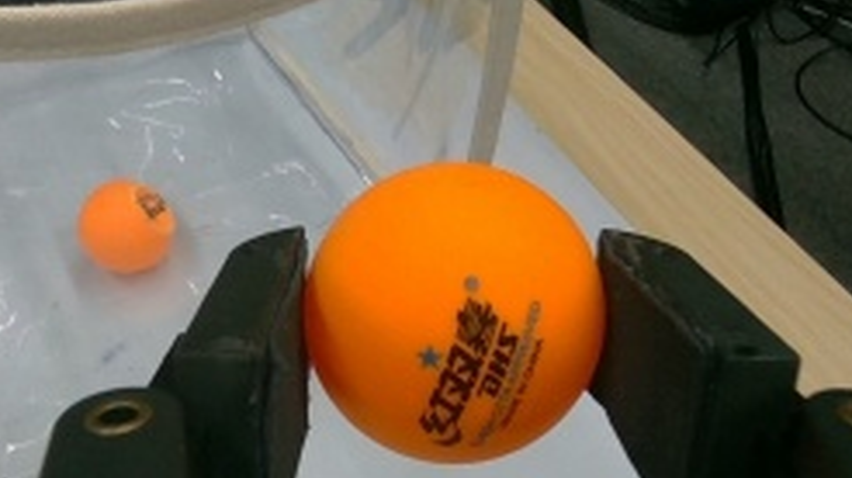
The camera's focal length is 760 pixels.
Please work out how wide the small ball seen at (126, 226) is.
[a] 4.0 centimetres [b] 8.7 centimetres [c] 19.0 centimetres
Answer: a
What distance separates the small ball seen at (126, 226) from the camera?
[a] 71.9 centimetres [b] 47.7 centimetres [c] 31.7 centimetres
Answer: c
